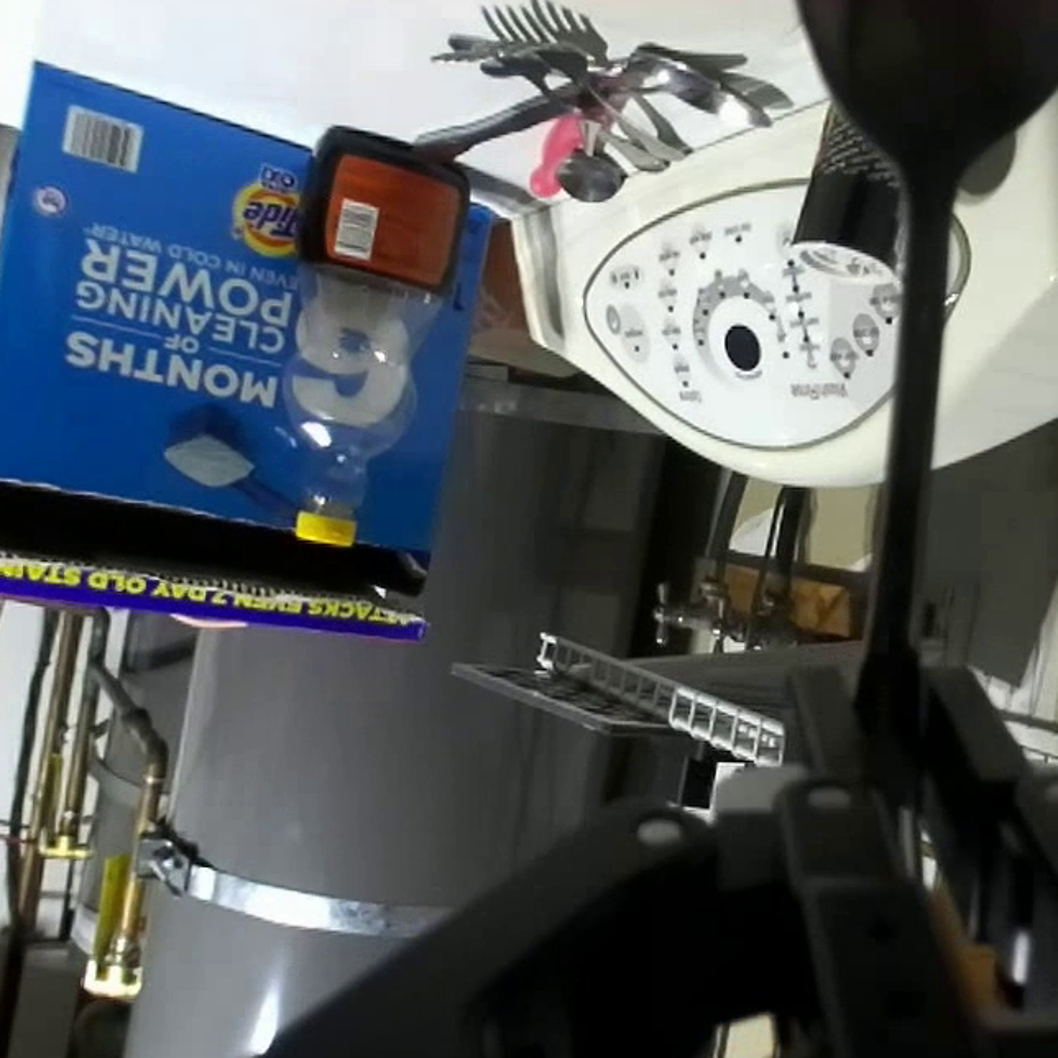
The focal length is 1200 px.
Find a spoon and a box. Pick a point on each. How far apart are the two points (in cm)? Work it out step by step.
Spoon: pixel (947, 63), depth ~ 15.7 cm
Box: pixel (135, 454), depth ~ 75.2 cm
Offset in the image plane ~ 37.2 cm
Depth offset = 75.2 - 15.7 = 59.5 cm
Straight-line distance = sqrt(offset in the image plane**2 + depth offset**2) = sqrt(37.2**2 + 59.5**2) = 70.2 cm
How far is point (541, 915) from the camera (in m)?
0.104
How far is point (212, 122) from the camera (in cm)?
75.9
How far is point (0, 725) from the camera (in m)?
2.075
